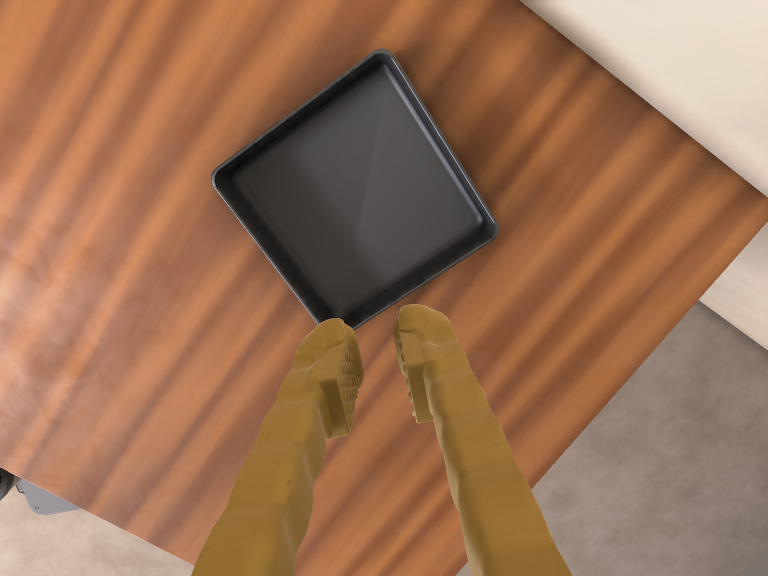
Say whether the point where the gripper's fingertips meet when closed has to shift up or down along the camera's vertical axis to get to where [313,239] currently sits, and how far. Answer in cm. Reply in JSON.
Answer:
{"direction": "up", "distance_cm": 5.9}

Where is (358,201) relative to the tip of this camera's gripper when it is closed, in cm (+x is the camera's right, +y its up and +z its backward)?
(-1.8, 8.8, -22.4)

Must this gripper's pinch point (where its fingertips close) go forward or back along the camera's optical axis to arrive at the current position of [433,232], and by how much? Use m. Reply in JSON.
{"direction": "forward", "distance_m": 0.231}

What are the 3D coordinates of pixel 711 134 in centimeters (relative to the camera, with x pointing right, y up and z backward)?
(23.1, 10.8, -36.0)

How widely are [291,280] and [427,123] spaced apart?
149mm

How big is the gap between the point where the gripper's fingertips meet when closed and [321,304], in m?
0.240

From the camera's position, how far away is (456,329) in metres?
0.429

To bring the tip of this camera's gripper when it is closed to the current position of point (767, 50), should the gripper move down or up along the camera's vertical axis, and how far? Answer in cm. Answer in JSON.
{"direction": "up", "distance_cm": 13.1}

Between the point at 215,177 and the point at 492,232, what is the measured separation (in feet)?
0.648

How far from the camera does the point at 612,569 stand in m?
1.588

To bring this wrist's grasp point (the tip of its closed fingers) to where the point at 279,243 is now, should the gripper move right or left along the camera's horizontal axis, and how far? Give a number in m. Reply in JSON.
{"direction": "left", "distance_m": 0.080}

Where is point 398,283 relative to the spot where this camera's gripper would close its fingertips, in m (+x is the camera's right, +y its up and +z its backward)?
(0.014, 0.024, -0.235)

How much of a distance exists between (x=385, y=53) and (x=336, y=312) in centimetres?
19.8

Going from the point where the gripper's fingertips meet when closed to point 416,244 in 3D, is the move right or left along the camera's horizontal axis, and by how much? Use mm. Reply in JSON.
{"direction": "right", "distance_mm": 28}

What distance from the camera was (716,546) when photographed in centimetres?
156.6

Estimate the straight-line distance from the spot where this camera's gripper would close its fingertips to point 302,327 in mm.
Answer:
264

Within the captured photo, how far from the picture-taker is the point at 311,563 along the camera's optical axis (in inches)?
19.47

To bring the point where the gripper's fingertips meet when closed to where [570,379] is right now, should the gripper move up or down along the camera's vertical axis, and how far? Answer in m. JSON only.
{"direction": "down", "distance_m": 0.058}

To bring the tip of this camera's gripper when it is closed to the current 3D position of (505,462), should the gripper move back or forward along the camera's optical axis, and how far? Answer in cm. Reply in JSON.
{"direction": "back", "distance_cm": 8.0}

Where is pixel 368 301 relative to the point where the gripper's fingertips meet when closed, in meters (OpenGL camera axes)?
(-0.011, 0.010, -0.242)
